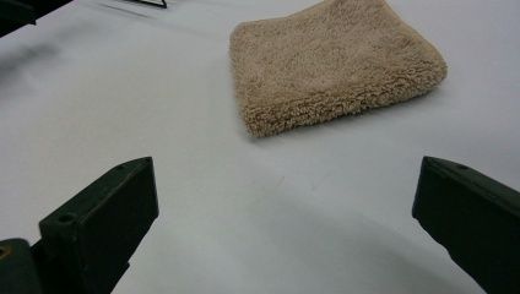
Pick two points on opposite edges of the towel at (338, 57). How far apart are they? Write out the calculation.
Actual size ≈ 12.8 cm
Edge pixels: (234, 84), (420, 36)
Apparent size = √((420 - 234)² + (84 - 36)²) = 192 px
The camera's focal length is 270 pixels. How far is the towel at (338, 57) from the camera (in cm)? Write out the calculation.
Distance = focal length × actual size / apparent size = 270 × 12.8 / 192 = 18.0 cm
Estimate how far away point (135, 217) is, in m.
0.079
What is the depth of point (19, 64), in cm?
37.9
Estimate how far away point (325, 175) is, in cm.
14.7
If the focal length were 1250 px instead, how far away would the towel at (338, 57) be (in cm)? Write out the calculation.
Distance = focal length × actual size / apparent size = 1250 × 12.8 / 192 = 83.3 cm
